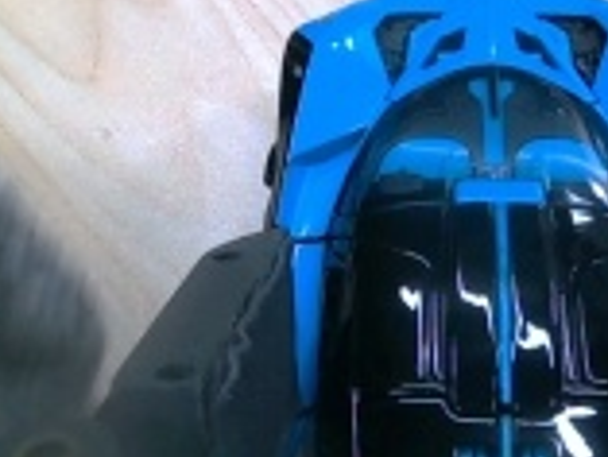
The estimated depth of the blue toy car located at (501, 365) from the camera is 0.08 meters.
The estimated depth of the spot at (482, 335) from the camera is 0.08 meters.
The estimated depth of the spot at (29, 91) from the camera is 0.17 meters.
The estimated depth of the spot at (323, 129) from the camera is 0.11 meters.
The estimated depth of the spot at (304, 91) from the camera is 0.12 meters.
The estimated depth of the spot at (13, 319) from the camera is 0.14 meters.
